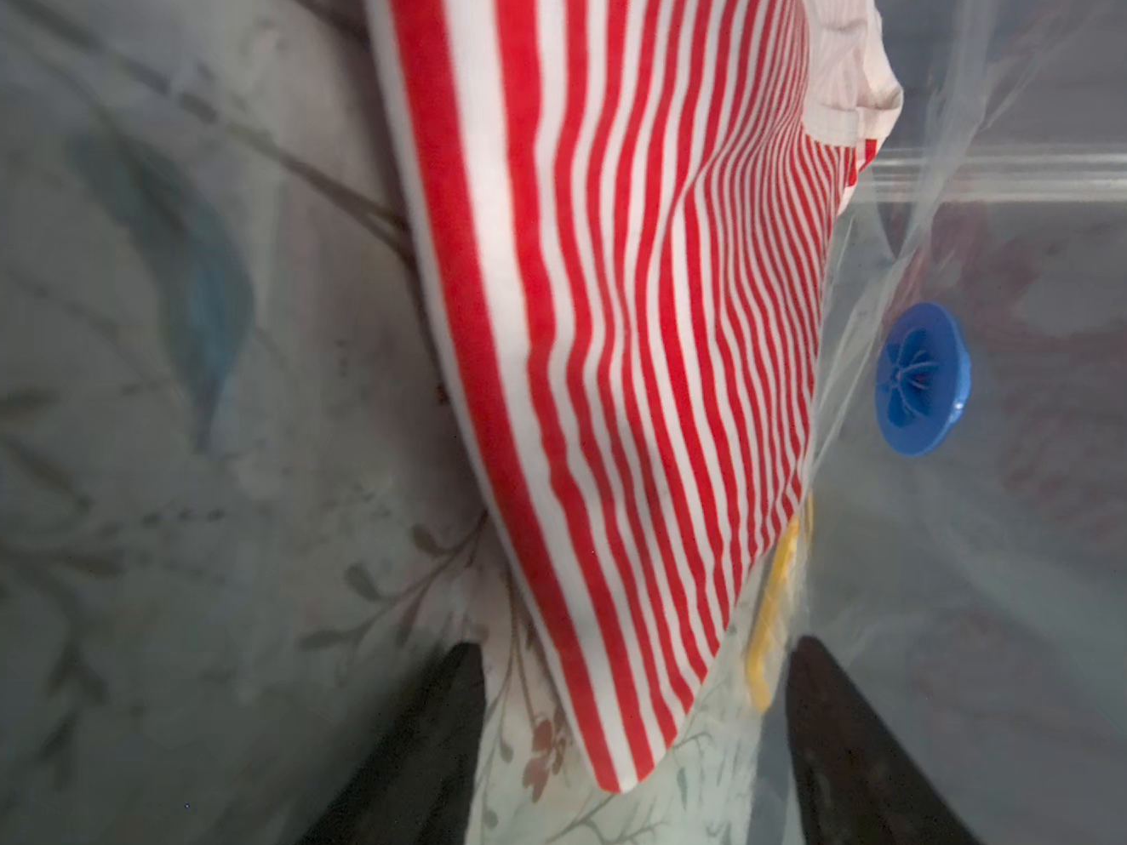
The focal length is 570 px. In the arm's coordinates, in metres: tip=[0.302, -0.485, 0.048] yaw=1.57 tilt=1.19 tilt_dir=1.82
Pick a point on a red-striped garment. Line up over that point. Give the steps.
Red-striped garment: at (642, 102)
Spot straight below the gripper: (558, 644)
Offset right in the image ≈ 0.020 m
Offset up in the image ≈ 0.086 m
Image right, in the arm's axes = (cos(yaw), sin(yaw)) = (cos(1.57), sin(1.57)) = (0.001, 1.000)
Image up, in the arm's axes = (-sin(yaw), cos(yaw)) = (-1.000, 0.001)
Move = offset right × image right + offset up × image up = 0.020 × (0.001, 1.000) + 0.086 × (-1.000, 0.001) = (-0.086, 0.020) m
Goal = tip + move = (0.302, -0.485) + (-0.086, 0.020) = (0.216, -0.465) m
Distance to move = √((-0.086)² + 0.020²) = 0.088 m
Lined up before moving (within 0.02 m)? 0.088 ≥ 0.02, so no
